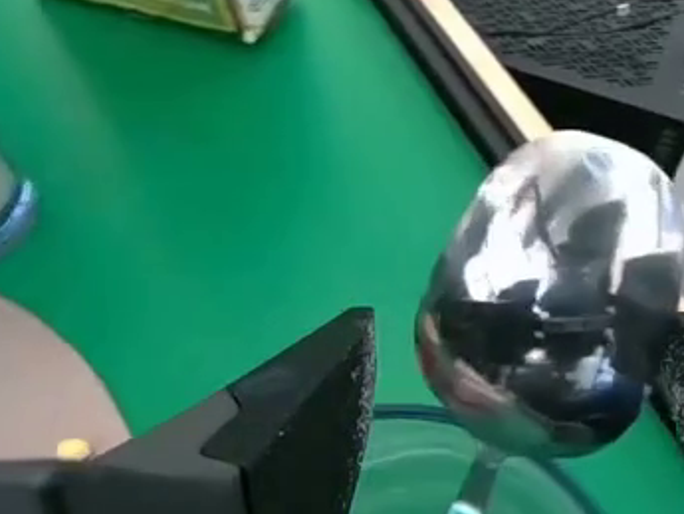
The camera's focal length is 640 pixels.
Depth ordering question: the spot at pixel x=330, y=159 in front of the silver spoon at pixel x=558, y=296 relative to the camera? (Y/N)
N
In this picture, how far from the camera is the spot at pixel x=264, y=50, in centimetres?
Maybe 40.1 centimetres.
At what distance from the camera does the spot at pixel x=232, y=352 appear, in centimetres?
It's roughly 29.9 centimetres from the lens.
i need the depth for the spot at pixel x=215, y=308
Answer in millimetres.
I'd estimate 312 millimetres.
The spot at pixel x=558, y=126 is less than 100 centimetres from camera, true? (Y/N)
Y
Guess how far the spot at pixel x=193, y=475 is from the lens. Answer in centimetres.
6.0 centimetres.
